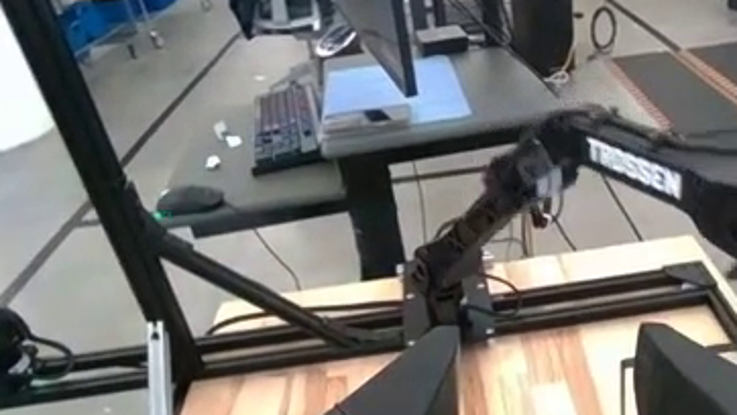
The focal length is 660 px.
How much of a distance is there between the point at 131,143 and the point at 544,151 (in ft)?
14.02

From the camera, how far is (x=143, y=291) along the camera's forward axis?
2.910ft

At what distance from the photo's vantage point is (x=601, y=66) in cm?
445.9

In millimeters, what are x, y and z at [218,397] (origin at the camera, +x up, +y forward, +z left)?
(-260, 934, 198)

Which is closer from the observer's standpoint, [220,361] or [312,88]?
[220,361]

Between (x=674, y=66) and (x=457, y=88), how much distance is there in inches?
136.29

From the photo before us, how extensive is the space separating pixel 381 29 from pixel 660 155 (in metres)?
0.75

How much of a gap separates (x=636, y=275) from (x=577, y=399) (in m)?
0.27

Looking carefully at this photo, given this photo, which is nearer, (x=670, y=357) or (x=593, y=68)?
(x=670, y=357)

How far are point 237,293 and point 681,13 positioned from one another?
5443 mm

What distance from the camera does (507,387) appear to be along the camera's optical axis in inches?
31.86

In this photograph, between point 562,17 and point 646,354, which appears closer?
point 646,354

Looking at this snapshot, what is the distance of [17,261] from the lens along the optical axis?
11.399 feet

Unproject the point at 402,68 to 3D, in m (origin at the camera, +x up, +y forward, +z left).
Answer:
(0.217, 1.052, -0.058)

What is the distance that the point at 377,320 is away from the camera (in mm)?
983

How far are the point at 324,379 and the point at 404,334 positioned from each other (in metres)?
0.12

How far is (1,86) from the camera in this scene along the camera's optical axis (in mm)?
4681

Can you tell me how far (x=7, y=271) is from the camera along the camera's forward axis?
340.7 centimetres

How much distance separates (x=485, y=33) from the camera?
1.70 metres

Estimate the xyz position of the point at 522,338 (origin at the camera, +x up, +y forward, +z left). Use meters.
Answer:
(-0.182, 0.886, -0.214)

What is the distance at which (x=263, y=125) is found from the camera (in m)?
1.62

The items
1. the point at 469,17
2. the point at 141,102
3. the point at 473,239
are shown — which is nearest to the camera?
the point at 473,239

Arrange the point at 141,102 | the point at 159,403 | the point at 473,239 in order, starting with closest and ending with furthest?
1. the point at 473,239
2. the point at 159,403
3. the point at 141,102
